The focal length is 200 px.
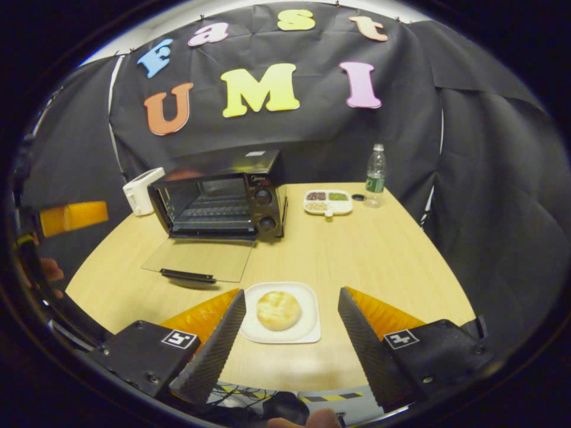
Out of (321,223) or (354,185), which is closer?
(321,223)

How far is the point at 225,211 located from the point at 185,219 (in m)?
0.120

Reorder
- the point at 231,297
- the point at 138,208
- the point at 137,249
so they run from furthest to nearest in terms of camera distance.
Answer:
the point at 138,208, the point at 137,249, the point at 231,297

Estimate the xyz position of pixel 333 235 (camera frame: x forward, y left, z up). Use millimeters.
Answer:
(461, -121, -61)

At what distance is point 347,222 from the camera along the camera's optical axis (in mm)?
503

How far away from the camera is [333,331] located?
0.244m

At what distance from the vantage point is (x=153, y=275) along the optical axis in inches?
14.42

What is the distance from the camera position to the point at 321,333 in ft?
0.799

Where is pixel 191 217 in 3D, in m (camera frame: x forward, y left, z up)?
(0.497, 0.267, -0.011)

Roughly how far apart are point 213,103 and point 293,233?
2.651ft

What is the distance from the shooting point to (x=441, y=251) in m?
0.730

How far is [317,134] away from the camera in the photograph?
772 millimetres

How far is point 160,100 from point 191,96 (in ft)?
0.591

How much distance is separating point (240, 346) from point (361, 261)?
0.306m

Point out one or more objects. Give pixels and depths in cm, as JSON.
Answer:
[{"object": "white square plate", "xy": [307, 333], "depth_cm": 24.4}, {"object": "plastic bottle", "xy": [375, 175], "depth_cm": 51.3}, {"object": "black electric oven", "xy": [224, 199], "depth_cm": 59.0}, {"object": "round bun", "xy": [278, 310], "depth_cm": 26.1}, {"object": "divided white dish", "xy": [328, 202], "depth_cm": 57.9}]

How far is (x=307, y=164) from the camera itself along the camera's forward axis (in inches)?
32.97

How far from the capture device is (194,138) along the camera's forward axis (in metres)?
0.813

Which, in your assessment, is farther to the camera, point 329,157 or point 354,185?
point 329,157
